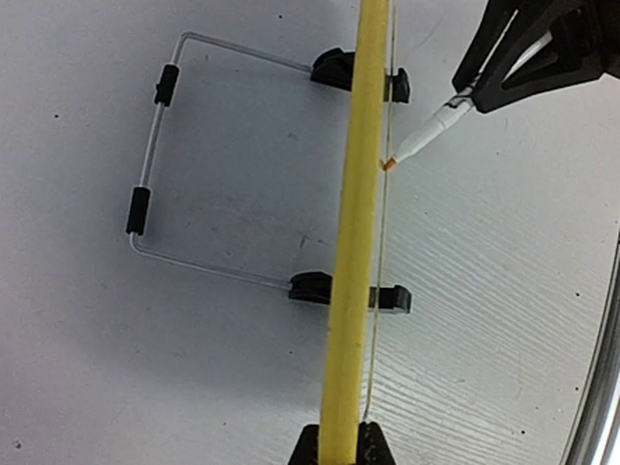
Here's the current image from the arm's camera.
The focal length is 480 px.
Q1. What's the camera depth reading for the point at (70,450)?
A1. 9.0 inches.

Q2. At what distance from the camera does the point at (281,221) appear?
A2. 11.7 inches.

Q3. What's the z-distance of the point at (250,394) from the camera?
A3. 10.4 inches.

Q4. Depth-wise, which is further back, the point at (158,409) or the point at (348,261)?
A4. The point at (158,409).

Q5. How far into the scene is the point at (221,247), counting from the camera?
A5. 11.1 inches.

